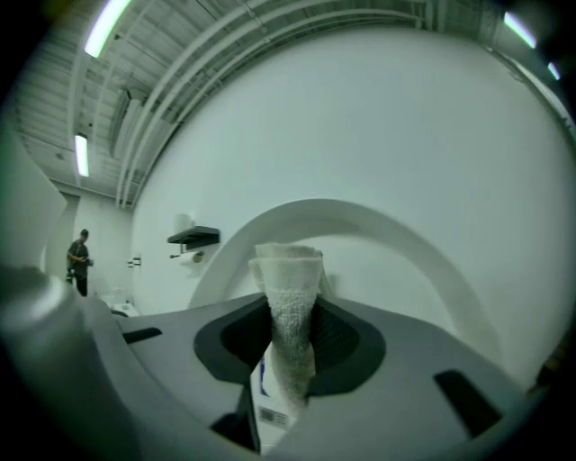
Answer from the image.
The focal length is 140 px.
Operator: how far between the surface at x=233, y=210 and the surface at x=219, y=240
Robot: 12.4 centimetres
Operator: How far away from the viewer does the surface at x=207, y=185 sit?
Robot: 55.9 centimetres
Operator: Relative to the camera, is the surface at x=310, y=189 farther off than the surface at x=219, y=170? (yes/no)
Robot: No
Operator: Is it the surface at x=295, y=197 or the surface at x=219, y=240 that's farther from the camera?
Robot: The surface at x=219, y=240
